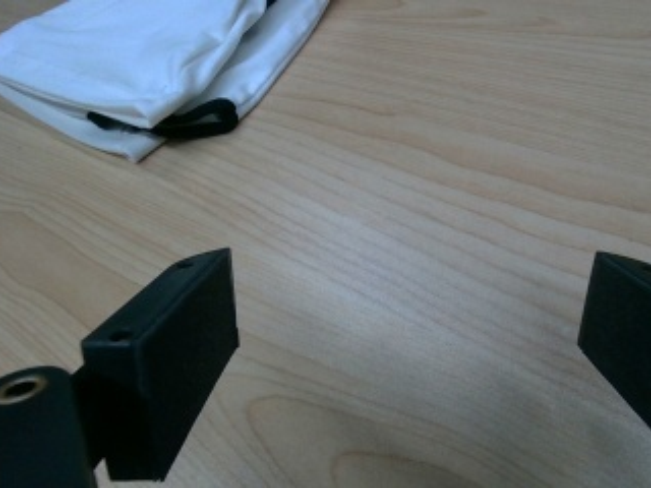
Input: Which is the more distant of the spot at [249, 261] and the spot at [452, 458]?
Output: Between the spot at [249, 261] and the spot at [452, 458], the object deeper in the scene is the spot at [249, 261].
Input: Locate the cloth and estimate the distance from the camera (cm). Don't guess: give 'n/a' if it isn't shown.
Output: [129, 62], 24 cm
